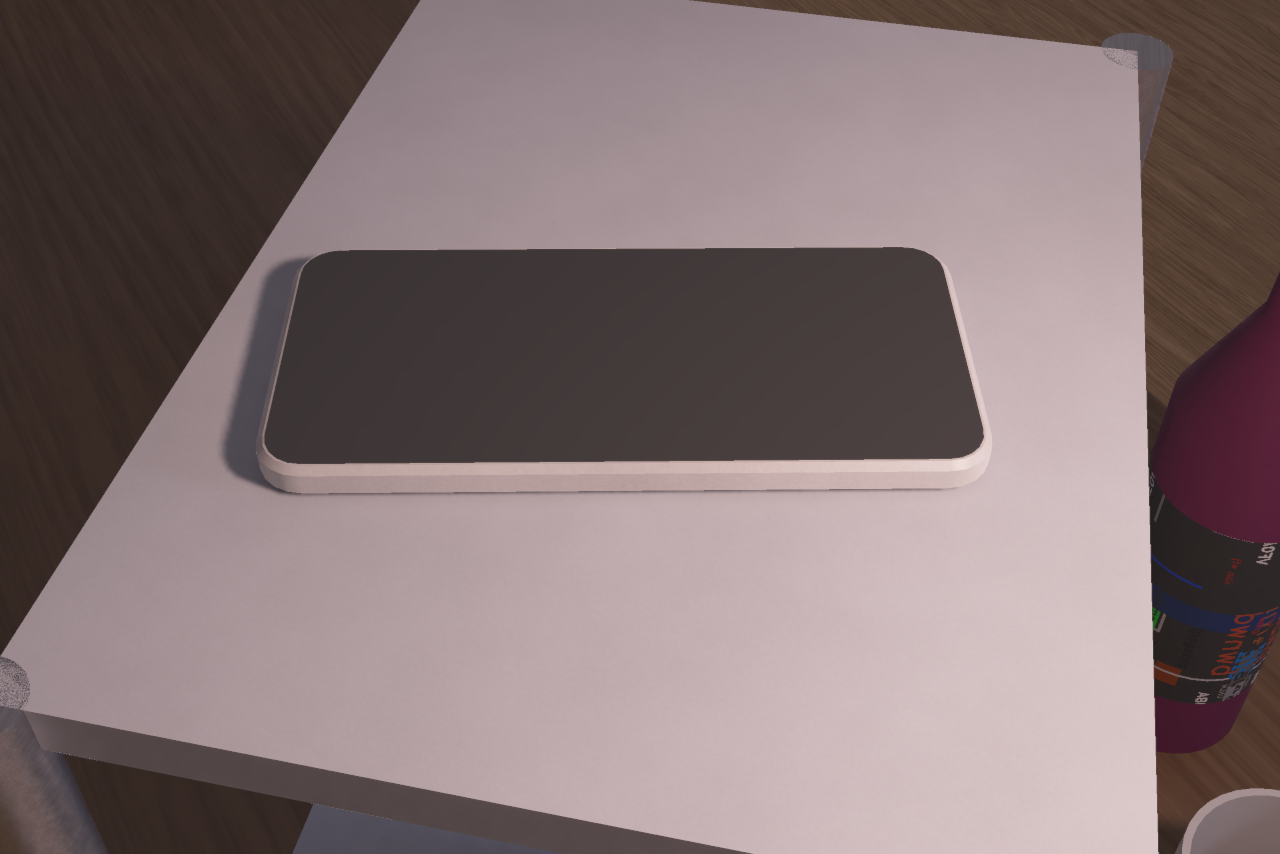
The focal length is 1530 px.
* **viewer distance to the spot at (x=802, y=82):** 0.426 meters
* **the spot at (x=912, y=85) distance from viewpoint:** 0.425 meters
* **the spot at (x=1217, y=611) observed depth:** 0.650 meters
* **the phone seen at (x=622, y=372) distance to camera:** 0.328 meters
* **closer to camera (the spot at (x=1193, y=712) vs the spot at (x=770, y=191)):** the spot at (x=770, y=191)
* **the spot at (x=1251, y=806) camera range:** 0.585 meters
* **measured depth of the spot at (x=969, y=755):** 0.270 meters
